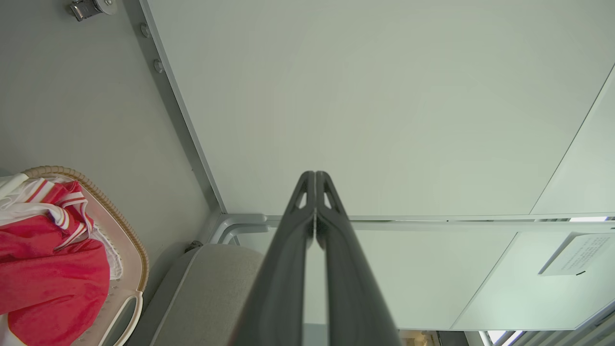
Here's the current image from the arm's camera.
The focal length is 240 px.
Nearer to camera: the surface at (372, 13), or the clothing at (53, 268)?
Looks like the clothing at (53, 268).

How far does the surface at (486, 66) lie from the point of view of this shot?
22.2 inches or so.

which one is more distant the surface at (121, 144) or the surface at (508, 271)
The surface at (508, 271).

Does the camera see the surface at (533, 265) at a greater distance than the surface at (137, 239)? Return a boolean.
true

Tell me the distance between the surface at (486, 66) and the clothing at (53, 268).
Roughly 36.7 inches in a straight line.

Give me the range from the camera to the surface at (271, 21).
Depth: 22.1 inches.

